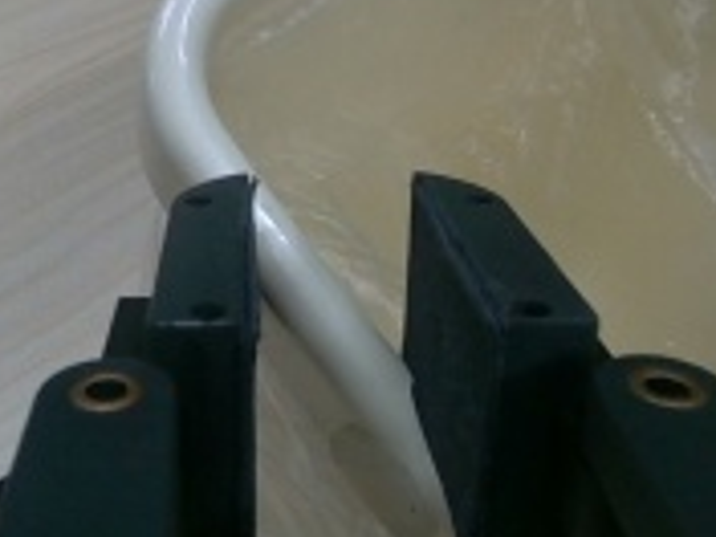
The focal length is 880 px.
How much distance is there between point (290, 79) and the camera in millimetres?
170

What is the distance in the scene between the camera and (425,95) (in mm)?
193

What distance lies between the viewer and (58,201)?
0.284m

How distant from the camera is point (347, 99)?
18.1 cm

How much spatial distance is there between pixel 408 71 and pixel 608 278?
77 millimetres

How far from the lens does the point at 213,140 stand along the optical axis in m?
0.117

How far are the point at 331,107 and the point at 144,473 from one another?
12.6 centimetres

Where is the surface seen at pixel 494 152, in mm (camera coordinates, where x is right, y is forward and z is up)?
(31, 207, 27)

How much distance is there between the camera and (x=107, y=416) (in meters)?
0.067

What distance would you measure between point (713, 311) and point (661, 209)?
0.096 ft

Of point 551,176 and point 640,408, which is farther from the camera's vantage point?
point 551,176

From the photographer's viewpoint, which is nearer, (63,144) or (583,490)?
(583,490)

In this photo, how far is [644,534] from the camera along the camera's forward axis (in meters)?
0.066

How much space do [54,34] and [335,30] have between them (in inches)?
7.27

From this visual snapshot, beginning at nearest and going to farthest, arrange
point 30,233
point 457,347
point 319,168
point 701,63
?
point 457,347 < point 319,168 < point 701,63 < point 30,233

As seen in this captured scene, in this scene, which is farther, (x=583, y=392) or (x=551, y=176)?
(x=551, y=176)

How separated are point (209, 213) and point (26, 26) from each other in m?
0.262

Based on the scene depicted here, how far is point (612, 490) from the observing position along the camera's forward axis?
70 millimetres

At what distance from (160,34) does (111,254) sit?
0.533 feet

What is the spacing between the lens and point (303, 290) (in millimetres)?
102

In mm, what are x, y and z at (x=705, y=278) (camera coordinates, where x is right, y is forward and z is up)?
(83, 226, -2)

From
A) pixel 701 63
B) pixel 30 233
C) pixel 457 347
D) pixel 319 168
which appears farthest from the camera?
pixel 30 233

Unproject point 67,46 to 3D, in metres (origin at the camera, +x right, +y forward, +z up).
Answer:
(-0.109, 0.315, 0.083)
